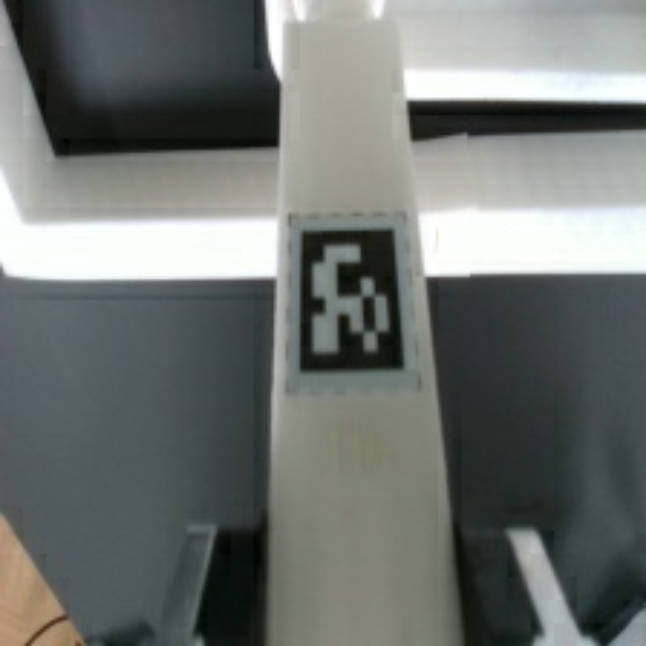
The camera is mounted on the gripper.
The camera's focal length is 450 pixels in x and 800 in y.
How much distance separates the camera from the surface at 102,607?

about 45.6 cm

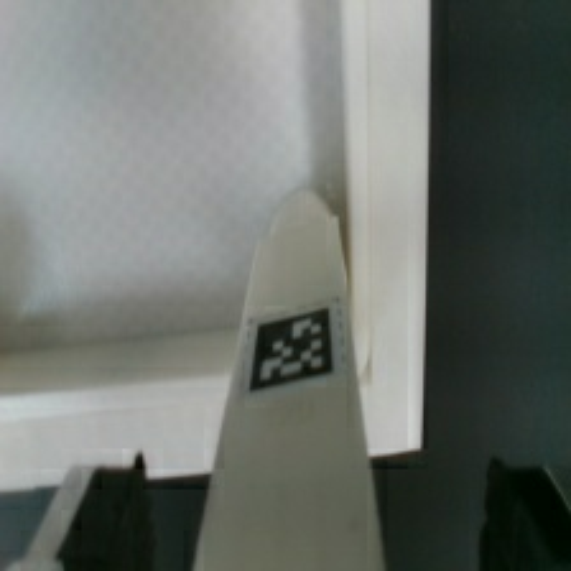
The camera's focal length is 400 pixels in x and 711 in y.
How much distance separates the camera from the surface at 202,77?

about 16.8 cm

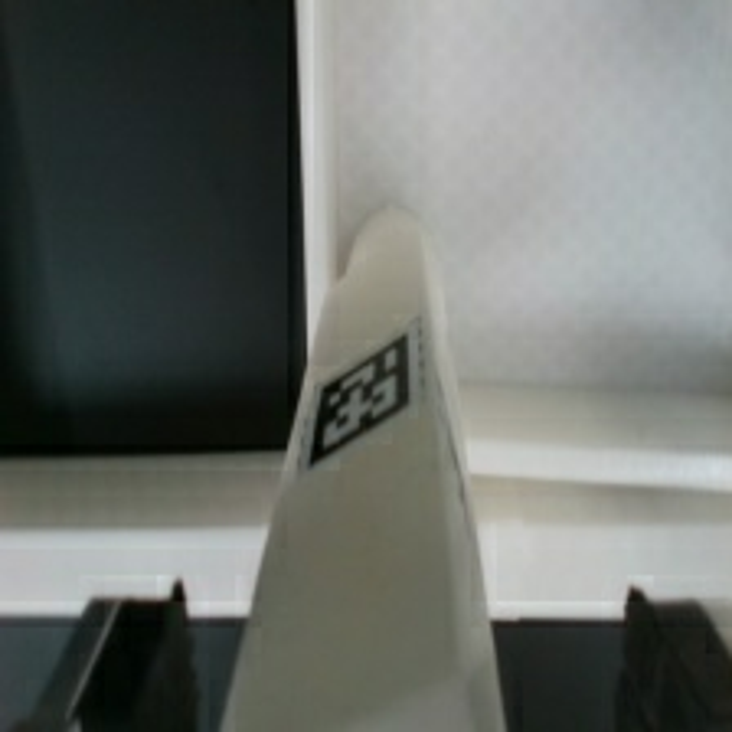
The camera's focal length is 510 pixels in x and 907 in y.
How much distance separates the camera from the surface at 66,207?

about 18.3 cm

